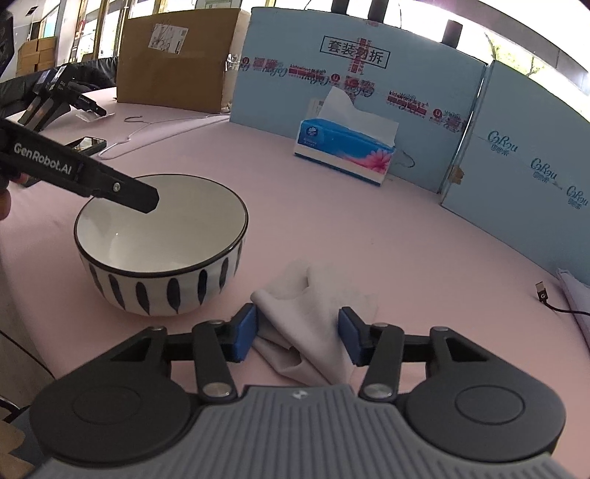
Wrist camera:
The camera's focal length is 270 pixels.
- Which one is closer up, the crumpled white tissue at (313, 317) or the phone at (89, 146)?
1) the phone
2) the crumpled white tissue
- 2)
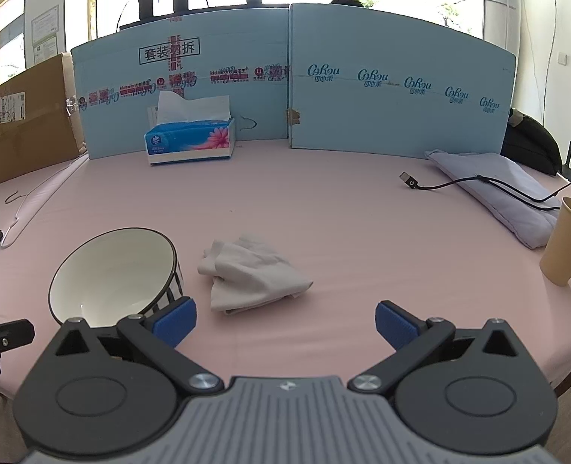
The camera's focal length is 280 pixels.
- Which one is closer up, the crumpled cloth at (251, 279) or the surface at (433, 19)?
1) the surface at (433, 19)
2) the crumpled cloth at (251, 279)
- 2)
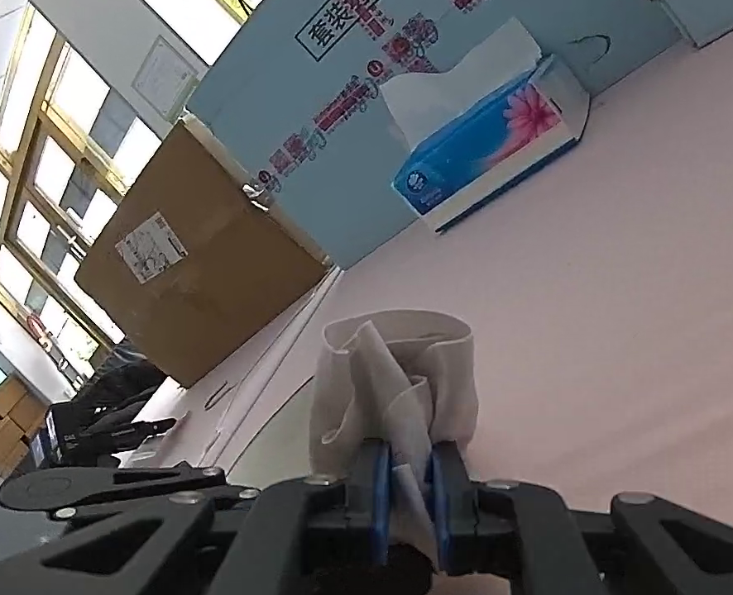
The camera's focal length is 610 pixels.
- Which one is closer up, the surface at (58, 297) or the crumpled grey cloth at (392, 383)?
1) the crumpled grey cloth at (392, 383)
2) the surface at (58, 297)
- 1)
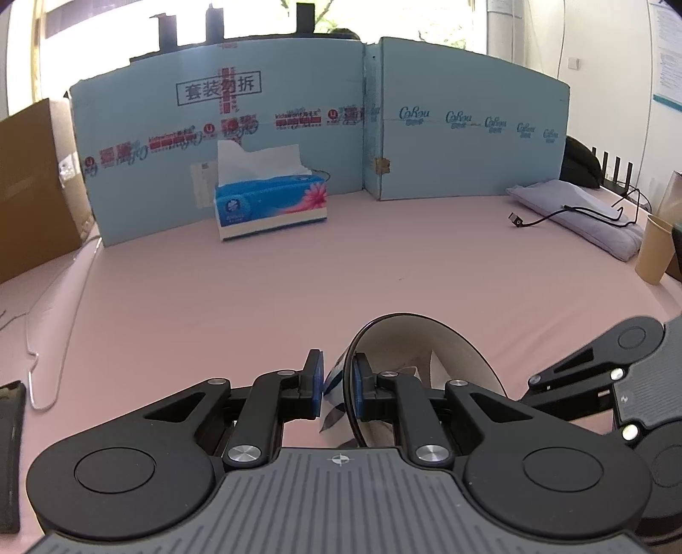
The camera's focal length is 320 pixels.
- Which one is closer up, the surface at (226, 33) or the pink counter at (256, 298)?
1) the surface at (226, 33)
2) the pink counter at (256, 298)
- 2)
